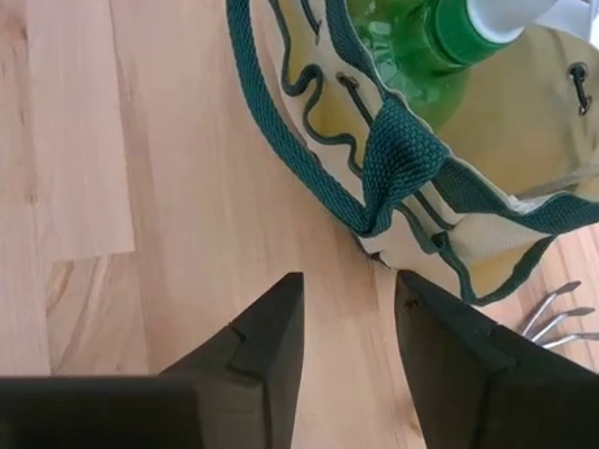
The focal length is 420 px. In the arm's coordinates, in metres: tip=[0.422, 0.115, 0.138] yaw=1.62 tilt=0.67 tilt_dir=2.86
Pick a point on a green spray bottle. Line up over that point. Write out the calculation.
Green spray bottle: pixel (430, 31)
Where the gripper would land: (267, 312)
Error right in the picture: about 0.067 m
Error up in the picture: about 0.139 m
Picture right, in the arm's axes = (cos(yaw), sin(yaw)) = (cos(1.62), sin(1.62)) = (-0.049, 0.999)
Picture up, in the arm's axes = (-sin(yaw), cos(yaw)) = (-0.999, -0.049)
Move = error right * picture right + error up * picture up = 0.067 * (-0.049, 0.999) + 0.139 * (-0.999, -0.049) = (-0.142, 0.060) m
New position = tip + move = (0.422, 0.115) + (-0.142, 0.060) = (0.280, 0.175) m
Length of the move = sqrt((-0.142)^2 + 0.060^2) = 0.154 m
Lined up before the move (within 0.02 m)? 0.154 >= 0.02, so no
